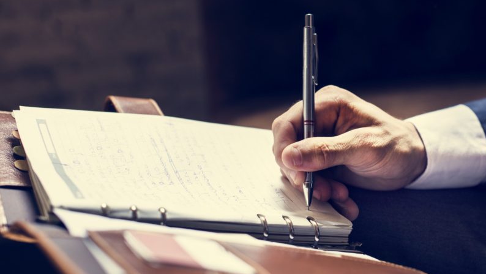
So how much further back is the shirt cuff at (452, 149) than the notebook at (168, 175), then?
It's 0.093 m deeper.

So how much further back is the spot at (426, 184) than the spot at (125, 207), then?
It's 0.148 m deeper.

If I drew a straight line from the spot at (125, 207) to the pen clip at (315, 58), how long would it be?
~0.200 m

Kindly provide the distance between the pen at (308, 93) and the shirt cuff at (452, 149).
Looks like 0.131 m.

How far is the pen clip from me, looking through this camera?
Somewhere near 0.601 m.

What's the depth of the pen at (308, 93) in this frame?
Approximately 0.566 m.

